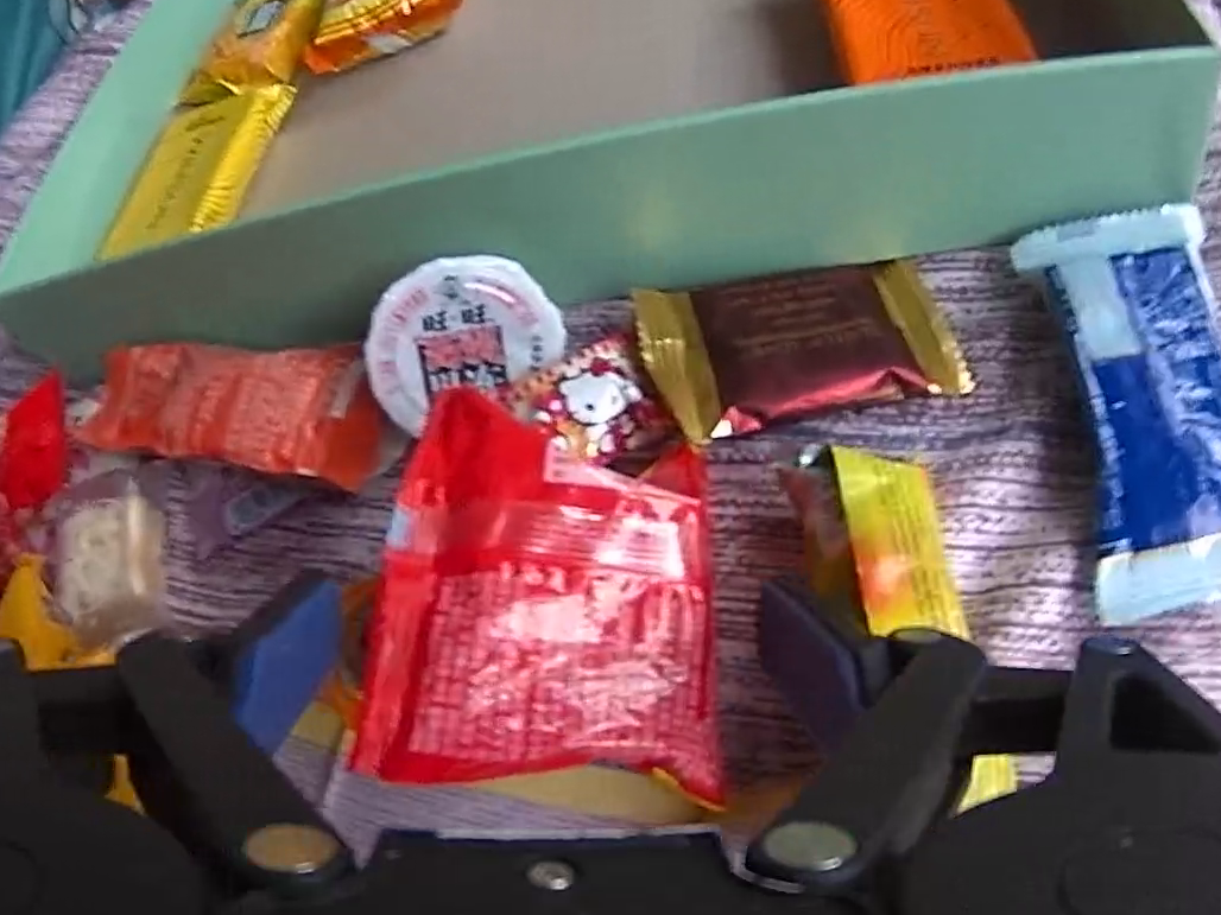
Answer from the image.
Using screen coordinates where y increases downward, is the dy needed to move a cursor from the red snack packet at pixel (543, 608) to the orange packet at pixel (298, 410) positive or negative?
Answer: Negative
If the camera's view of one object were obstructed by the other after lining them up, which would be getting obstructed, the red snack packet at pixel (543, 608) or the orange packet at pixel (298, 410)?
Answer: The orange packet
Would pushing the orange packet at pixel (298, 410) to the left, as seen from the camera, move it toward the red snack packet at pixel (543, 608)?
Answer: No
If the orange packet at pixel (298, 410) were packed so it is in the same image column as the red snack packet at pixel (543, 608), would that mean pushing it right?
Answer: Yes
